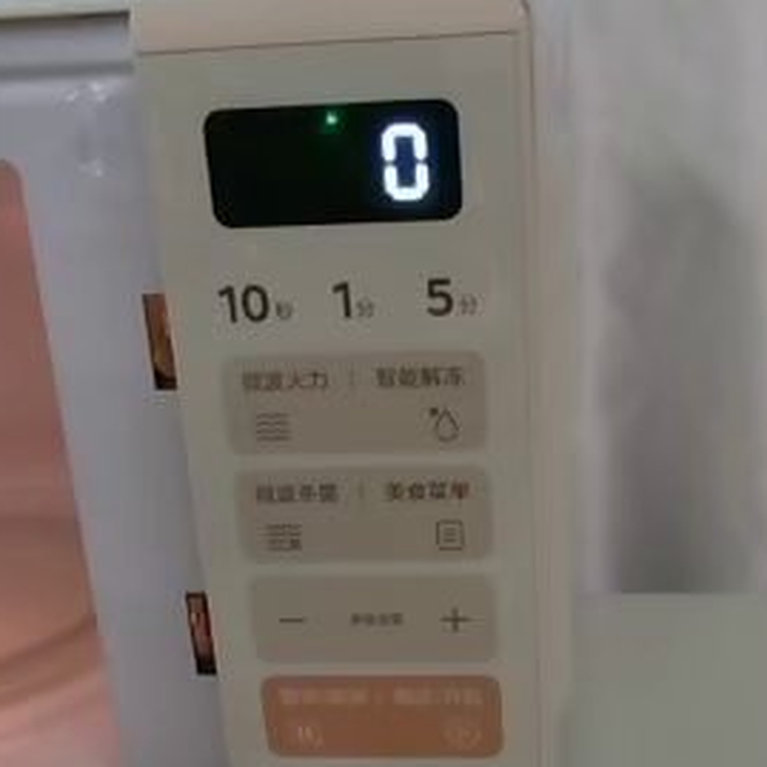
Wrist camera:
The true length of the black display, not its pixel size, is 52 millimeters.
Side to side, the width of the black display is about 24 millimeters.
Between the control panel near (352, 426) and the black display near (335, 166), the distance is 56 millimeters.
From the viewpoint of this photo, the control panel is 250 millimeters away.
